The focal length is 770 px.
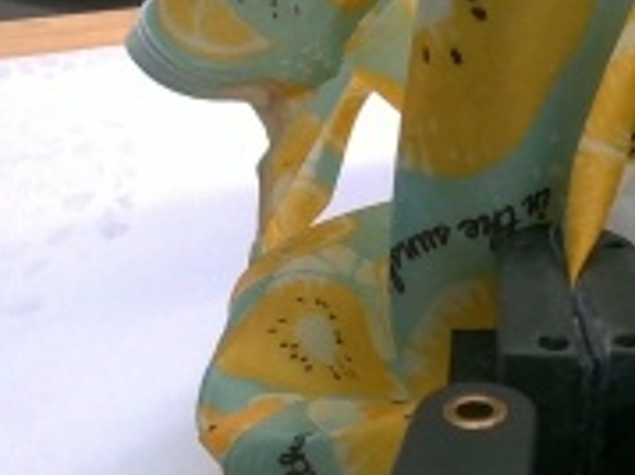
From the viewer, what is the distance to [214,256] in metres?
0.359

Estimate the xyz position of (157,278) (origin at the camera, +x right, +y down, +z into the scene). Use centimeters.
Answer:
(-6.5, 1.7, 34.9)

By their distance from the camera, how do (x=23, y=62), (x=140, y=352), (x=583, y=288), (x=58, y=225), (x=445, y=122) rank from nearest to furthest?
(x=583, y=288) < (x=445, y=122) < (x=140, y=352) < (x=58, y=225) < (x=23, y=62)

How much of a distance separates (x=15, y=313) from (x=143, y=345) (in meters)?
0.054

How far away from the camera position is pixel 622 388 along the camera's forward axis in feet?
0.246

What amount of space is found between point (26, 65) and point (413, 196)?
42.2 centimetres

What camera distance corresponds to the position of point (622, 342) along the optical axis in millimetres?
78

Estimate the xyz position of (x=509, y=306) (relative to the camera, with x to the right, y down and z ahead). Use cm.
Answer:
(2.2, 0.8, 8.7)

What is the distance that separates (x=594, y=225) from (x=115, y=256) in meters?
0.289

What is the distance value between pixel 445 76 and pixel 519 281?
33 mm

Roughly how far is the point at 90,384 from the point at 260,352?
0.153 metres

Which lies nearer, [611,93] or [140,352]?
[611,93]

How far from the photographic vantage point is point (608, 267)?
0.312 ft

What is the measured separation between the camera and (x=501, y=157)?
111 millimetres

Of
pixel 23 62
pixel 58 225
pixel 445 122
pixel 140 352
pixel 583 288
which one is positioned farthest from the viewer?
pixel 23 62

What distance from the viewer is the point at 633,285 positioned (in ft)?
0.292

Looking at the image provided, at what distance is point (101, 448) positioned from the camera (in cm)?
28.3

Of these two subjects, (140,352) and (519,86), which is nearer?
(519,86)

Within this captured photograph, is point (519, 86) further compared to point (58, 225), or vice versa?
point (58, 225)

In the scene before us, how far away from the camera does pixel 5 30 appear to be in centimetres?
56.6

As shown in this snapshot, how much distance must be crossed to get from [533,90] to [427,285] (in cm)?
4.1

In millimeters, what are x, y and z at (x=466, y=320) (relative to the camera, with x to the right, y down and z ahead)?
(26, 15, 132)

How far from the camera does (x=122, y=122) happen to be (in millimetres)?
445
